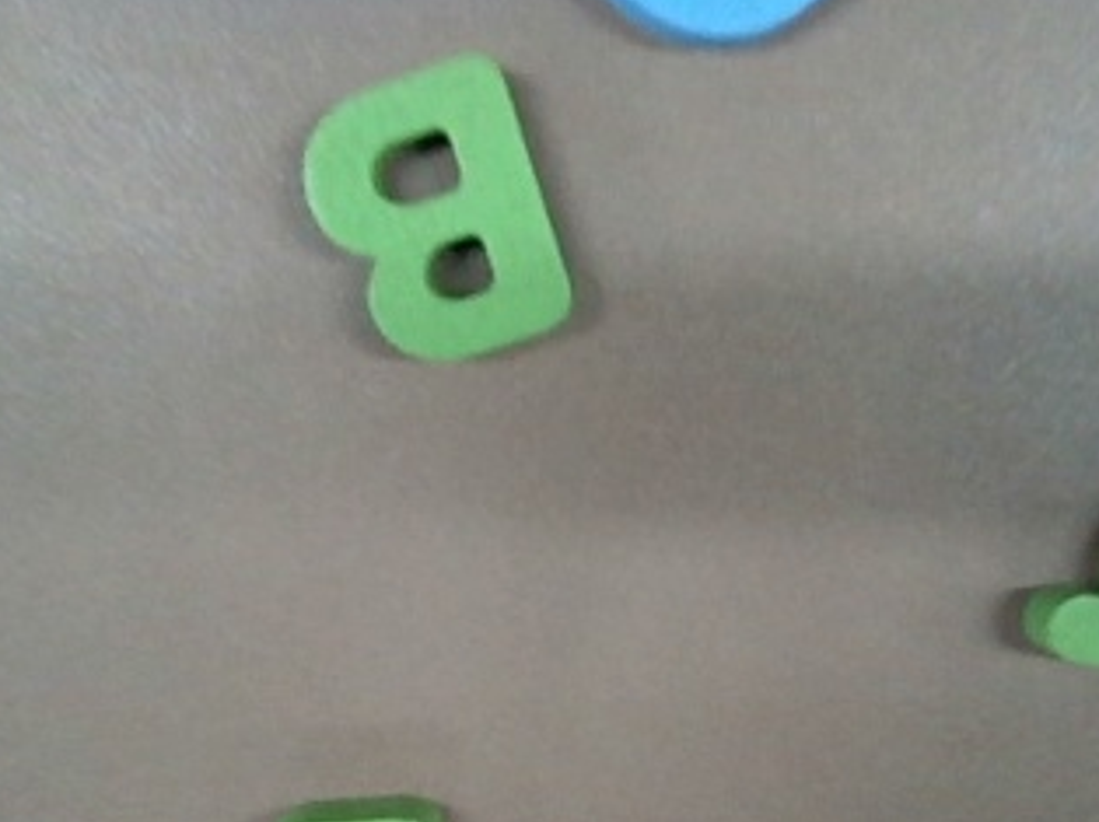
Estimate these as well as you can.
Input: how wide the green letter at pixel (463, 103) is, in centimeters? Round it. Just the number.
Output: 2
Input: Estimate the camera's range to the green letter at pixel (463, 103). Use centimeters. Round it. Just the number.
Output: 15
